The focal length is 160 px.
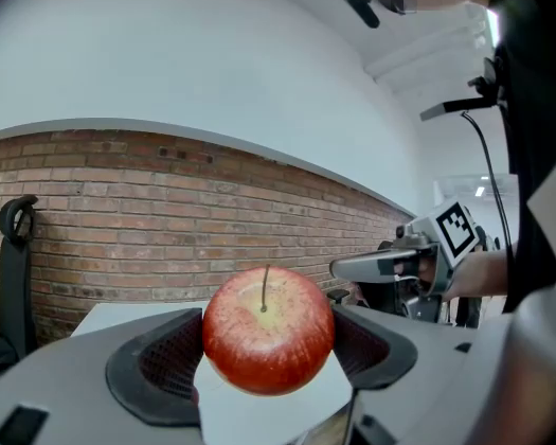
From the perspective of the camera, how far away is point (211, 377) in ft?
0.860

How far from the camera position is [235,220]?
68.7 centimetres

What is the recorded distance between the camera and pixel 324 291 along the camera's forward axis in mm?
1011

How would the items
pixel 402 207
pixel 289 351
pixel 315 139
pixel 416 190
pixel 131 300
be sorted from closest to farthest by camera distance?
pixel 289 351, pixel 131 300, pixel 315 139, pixel 402 207, pixel 416 190

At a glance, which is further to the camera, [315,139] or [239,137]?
[315,139]

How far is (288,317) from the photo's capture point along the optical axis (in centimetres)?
6.3

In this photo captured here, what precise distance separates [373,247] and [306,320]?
161.1 cm

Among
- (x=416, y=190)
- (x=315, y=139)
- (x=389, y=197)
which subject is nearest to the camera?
(x=315, y=139)

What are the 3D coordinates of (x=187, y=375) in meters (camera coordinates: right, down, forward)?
(-0.043, 0.074, 0.051)

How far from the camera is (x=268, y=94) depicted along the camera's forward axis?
2.020 ft

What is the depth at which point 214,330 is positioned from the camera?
60 mm

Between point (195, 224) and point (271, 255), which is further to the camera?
point (271, 255)

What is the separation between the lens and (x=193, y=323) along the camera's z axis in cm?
6.2

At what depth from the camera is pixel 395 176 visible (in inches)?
54.96

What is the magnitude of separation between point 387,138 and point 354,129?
0.651 metres

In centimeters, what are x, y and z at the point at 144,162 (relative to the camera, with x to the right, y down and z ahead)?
(-49.6, -23.7, 47.9)

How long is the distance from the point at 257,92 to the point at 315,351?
0.819 meters

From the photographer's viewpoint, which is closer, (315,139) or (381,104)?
(315,139)

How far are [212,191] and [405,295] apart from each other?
2.223 feet

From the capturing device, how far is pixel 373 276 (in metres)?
0.167

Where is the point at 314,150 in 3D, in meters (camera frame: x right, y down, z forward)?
(0.178, -0.355, 0.759)

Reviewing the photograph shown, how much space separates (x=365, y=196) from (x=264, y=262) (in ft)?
3.460

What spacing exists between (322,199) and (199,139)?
73.9 cm
